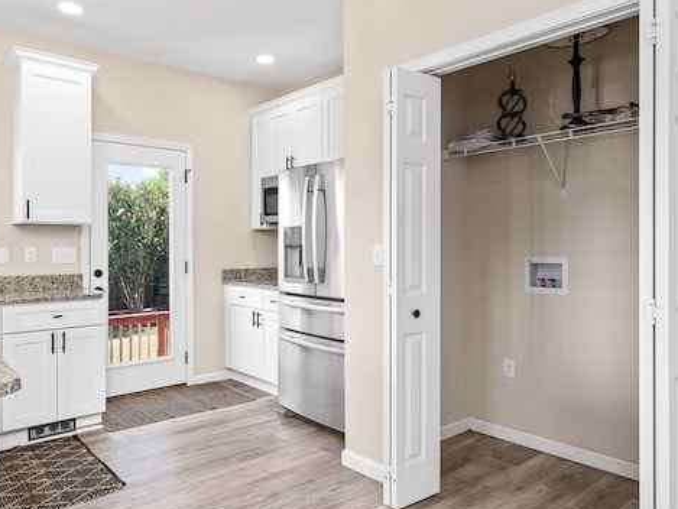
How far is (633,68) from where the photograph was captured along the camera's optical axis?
2.85m

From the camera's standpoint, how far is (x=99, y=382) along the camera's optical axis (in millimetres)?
3598

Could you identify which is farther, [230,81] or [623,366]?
[230,81]

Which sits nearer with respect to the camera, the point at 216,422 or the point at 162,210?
the point at 216,422

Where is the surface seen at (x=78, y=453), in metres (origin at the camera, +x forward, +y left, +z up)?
(3.16, 1.57, -1.19)

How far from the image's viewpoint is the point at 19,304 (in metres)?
3.26

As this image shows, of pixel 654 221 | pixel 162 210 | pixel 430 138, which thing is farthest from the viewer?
pixel 162 210

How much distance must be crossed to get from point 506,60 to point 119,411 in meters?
3.66

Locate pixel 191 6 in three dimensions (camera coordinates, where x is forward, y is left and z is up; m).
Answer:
(3.41, 0.97, 1.63)

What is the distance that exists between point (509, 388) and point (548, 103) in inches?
69.7

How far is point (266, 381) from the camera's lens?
4426 mm

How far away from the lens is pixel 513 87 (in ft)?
11.0

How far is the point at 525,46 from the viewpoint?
226 cm

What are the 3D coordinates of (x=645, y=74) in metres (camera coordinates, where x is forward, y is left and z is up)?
(1.69, -0.94, 0.56)

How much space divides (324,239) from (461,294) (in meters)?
0.99

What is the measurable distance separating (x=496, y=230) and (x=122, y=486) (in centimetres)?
264

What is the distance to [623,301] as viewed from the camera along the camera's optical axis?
2.97 metres

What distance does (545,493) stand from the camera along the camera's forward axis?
2778mm

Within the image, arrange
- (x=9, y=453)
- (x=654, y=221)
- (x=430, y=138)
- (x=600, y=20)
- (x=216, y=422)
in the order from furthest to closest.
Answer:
1. (x=216, y=422)
2. (x=9, y=453)
3. (x=430, y=138)
4. (x=600, y=20)
5. (x=654, y=221)

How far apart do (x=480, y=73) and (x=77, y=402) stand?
3458mm

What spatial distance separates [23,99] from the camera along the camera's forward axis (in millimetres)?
3459

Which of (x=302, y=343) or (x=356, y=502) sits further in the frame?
(x=302, y=343)

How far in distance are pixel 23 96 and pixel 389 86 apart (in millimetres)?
2578
